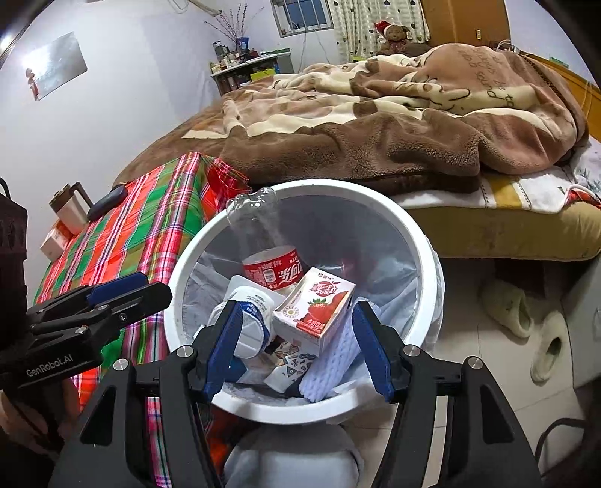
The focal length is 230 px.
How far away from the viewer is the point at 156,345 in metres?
0.172

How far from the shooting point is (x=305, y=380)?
0.196 metres

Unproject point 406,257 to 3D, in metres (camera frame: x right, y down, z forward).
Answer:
(0.099, 0.008, 0.186)

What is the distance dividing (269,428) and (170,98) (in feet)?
6.719

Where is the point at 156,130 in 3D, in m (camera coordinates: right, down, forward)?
(-1.010, -0.873, 1.314)

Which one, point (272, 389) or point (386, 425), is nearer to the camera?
point (272, 389)

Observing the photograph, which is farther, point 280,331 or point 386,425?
point 386,425

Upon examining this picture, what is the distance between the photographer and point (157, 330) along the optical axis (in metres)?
0.182

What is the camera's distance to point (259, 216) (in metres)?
0.226

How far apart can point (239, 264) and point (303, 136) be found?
324 millimetres

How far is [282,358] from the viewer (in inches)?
8.10

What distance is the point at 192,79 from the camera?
59.43 inches

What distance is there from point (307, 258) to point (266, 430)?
0.718ft

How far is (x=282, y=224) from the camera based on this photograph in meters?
0.286

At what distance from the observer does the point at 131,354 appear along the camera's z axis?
0.167m

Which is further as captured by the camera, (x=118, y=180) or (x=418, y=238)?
(x=118, y=180)

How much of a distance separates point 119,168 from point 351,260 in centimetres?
151.7

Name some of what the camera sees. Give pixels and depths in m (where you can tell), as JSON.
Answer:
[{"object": "tumbler", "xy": [71, 210]}, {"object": "white trash bin", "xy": [323, 186], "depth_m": 0.248}, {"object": "strawberry milk carton", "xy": [319, 304], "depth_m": 0.200}, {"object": "clear cola bottle", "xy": [274, 270]}, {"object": "white yogurt cup", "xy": [252, 312], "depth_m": 0.171}]
